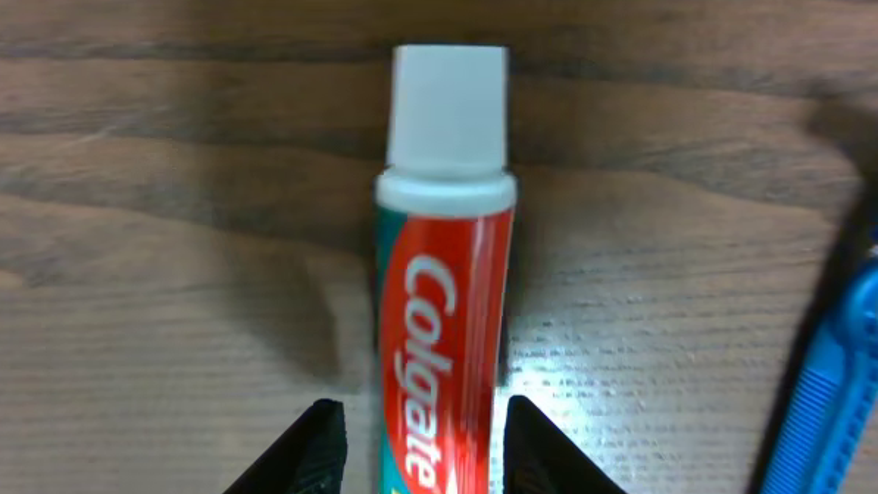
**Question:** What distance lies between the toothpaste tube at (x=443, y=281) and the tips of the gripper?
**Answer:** 35 millimeters

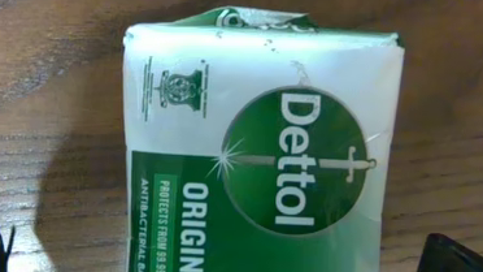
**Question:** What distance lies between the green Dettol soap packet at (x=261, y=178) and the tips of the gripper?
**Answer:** 30 millimeters

